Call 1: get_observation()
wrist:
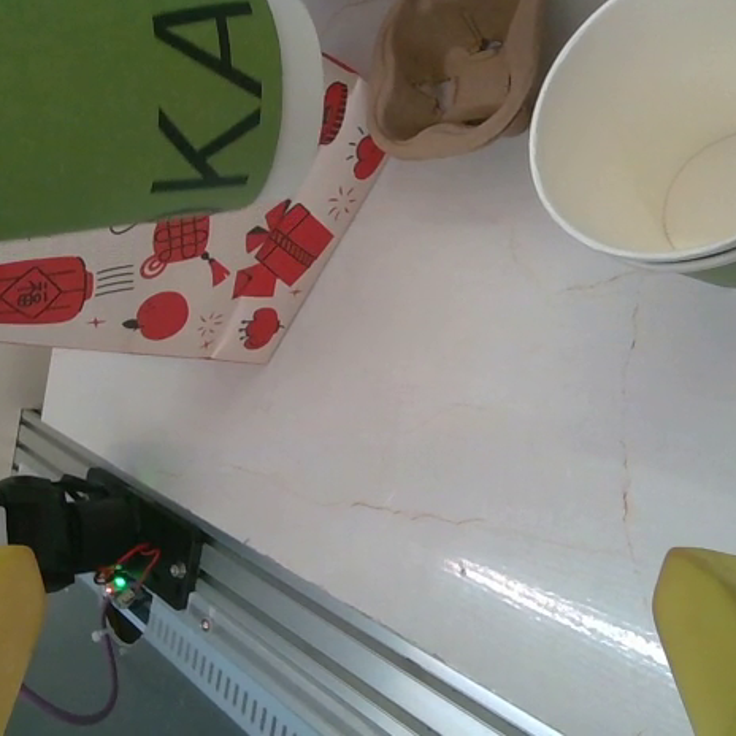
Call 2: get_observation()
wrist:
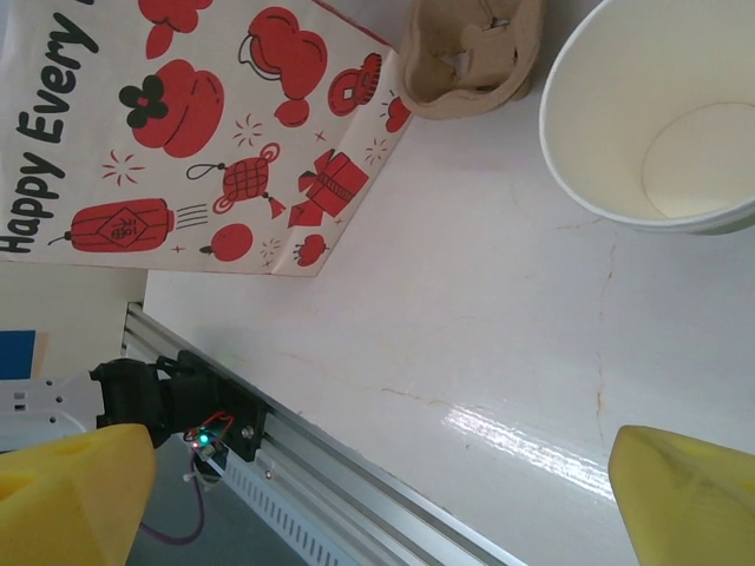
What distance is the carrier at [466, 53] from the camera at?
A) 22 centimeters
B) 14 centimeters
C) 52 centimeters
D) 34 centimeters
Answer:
D
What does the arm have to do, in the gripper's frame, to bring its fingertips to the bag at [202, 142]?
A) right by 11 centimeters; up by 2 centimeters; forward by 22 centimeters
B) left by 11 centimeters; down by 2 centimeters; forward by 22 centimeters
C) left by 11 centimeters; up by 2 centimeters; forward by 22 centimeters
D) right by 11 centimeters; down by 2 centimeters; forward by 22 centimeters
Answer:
C
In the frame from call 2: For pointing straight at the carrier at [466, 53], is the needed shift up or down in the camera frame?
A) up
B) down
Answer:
A
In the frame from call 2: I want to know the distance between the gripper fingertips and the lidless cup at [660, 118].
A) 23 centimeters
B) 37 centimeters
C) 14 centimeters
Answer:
A
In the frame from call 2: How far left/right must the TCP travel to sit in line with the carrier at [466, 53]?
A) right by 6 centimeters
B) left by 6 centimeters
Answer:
A
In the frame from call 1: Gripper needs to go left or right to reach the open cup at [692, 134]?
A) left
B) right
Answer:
B
